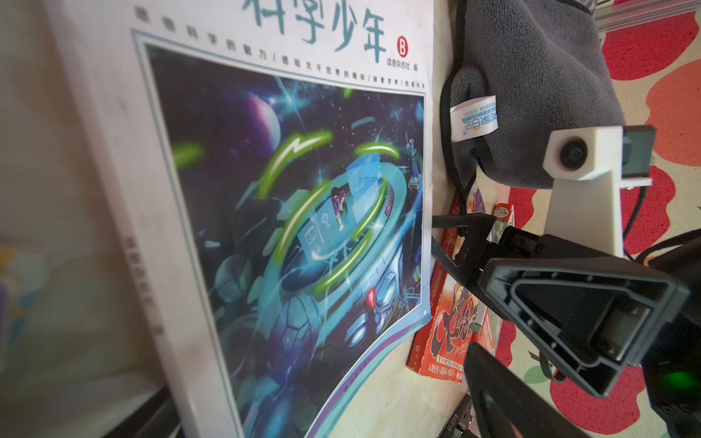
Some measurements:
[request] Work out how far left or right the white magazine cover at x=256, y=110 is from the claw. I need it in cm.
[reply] left 3.0
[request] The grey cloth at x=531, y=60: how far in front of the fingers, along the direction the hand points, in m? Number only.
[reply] 0.157
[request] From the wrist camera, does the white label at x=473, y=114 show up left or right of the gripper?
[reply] right
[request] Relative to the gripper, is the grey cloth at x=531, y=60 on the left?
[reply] no
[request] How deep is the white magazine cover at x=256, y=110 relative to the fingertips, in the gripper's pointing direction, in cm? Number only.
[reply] 2.5
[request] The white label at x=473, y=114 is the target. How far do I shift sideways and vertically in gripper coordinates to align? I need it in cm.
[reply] right 10.7 and up 6.5
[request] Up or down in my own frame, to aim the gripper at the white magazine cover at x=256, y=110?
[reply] up
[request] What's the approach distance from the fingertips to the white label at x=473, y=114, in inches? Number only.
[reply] 6.2
